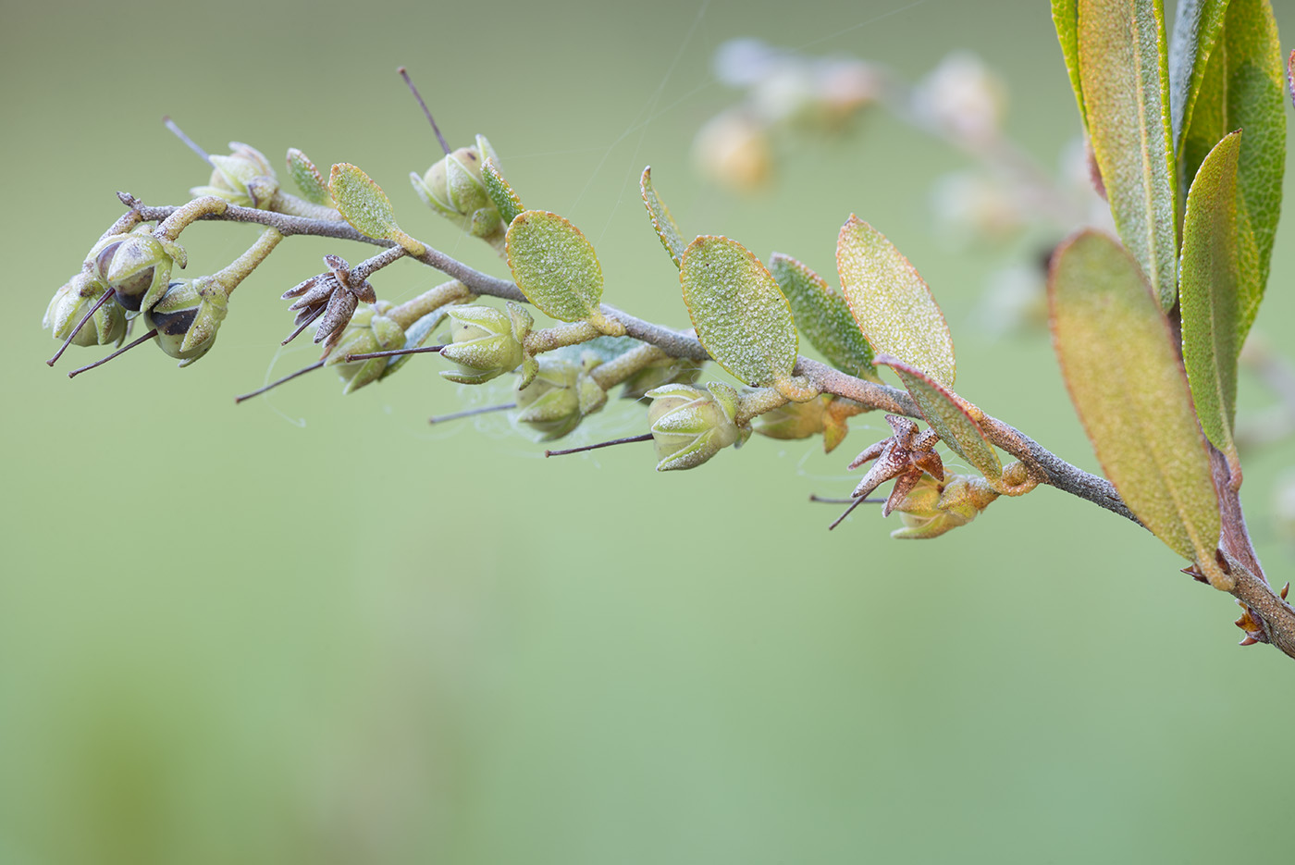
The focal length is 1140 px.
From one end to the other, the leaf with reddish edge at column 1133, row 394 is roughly 17 mm.
